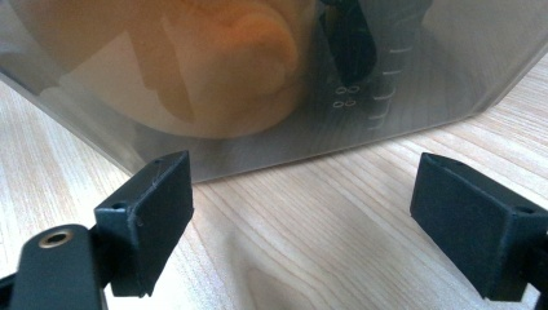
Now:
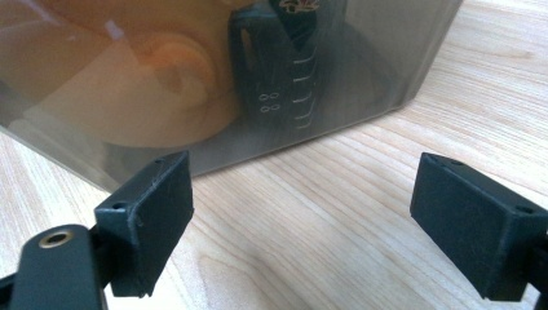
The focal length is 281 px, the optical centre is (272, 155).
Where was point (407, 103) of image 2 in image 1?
[487, 111]
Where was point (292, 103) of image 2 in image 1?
[370, 101]
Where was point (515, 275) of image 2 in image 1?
on the gripper
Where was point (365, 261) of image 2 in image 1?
[446, 294]
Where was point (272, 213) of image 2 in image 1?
[331, 225]
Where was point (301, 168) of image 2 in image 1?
[363, 175]
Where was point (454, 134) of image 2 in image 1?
[545, 151]
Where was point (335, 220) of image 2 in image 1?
[406, 240]
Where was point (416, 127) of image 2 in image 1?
[498, 138]
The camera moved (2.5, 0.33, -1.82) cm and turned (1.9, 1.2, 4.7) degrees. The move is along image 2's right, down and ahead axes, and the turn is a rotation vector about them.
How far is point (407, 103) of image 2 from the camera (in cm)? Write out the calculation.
In image 1: (487, 111)
Lens distortion: small
With the camera's turn undone = (487, 111) rotated by (-1.9, -1.2, -4.7) degrees = (473, 104)
Shift in x = 473 - 407 = 66 px
Pixels from centre = 473 - 272 = 201 px
Depth = (focal length * move right - pixels from centre * move ahead) / shift = (281 * 2.5 - 201 * (-1.82)) / 66 = (702.5 - (-365.82)) / 66 = 1068.32 / 66 = 16.2 cm
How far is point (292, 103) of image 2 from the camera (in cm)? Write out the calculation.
In image 1: (370, 101)
Lens distortion: small
With the camera's turn undone = (370, 101) rotated by (-1.9, -1.2, -4.7) degrees = (359, 103)
Shift in x = 359 - 292 = 67 px
Pixels from centre = 359 - 272 = 87 px
Depth = (focal length * move right - pixels from centre * move ahead) / shift = (281 * 2.5 - 87 * (-1.82)) / 67 = (702.5 - (-158.34)) / 67 = 860.84 / 67 = 12.8 cm
